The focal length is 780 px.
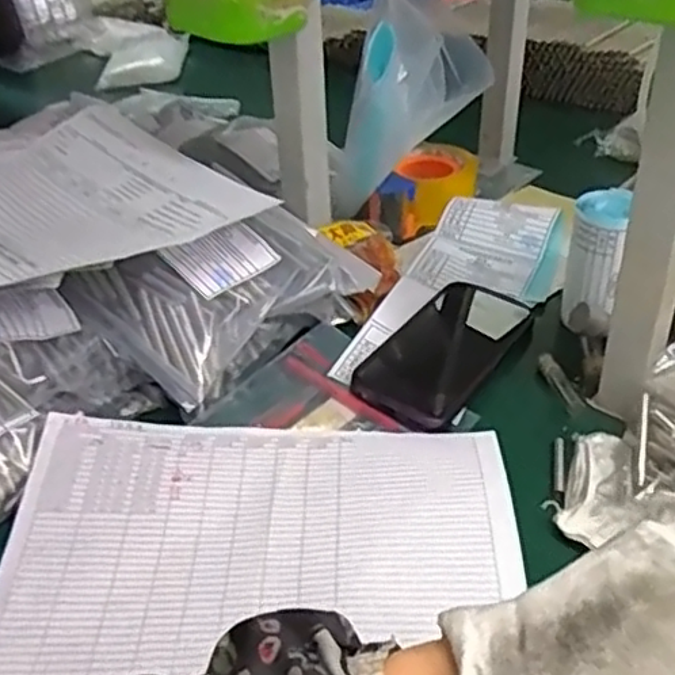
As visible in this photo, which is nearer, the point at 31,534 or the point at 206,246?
the point at 31,534

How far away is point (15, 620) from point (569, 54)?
3.109 feet

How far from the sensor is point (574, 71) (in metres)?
1.046

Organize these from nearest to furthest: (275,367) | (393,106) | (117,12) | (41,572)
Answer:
(41,572) → (275,367) → (393,106) → (117,12)

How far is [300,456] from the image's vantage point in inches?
20.12

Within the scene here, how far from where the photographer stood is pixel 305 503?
0.481 m

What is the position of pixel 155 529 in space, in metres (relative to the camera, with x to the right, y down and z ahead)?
(-0.109, 0.115, 0.472)

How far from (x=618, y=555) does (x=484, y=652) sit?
48 mm

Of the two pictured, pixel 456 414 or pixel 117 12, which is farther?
pixel 117 12

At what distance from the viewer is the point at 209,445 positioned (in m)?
0.517

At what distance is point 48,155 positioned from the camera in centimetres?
70.6

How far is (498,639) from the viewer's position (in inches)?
8.51

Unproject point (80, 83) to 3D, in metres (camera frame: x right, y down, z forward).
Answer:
(-0.512, -0.507, 1.556)

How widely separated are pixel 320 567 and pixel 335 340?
0.699 ft

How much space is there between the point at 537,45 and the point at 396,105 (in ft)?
1.612

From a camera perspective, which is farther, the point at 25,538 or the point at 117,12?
the point at 117,12

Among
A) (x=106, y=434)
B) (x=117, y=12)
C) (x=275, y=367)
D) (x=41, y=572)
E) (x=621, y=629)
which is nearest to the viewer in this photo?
(x=621, y=629)

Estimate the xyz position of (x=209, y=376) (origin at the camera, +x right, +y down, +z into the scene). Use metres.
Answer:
(-0.087, 0.026, 0.533)

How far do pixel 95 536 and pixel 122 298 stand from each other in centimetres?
17.5

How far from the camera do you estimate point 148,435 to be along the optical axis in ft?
1.705

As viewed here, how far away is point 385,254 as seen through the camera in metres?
0.684

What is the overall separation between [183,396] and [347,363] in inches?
4.97

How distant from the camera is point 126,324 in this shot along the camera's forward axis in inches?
21.72
